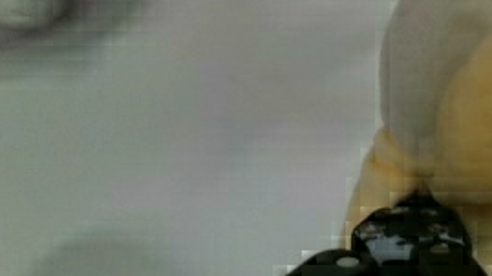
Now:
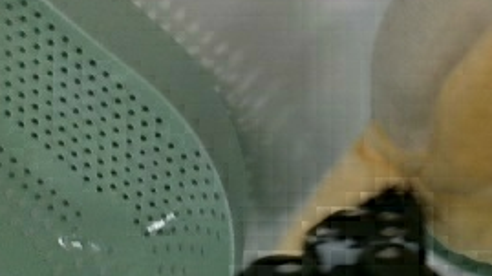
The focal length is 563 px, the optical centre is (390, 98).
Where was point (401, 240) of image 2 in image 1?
on the gripper
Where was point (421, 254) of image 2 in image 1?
on the gripper
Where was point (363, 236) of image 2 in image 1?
on the gripper
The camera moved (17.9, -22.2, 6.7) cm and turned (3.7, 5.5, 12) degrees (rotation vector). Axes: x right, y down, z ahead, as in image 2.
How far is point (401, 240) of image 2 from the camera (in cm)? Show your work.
Match in image 1: it moves with the camera, so can't triangulate
Depth by eye ≈ 11.6 cm
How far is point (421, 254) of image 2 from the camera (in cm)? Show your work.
Match in image 1: it moves with the camera, so can't triangulate
Depth by eye ≈ 11.2 cm
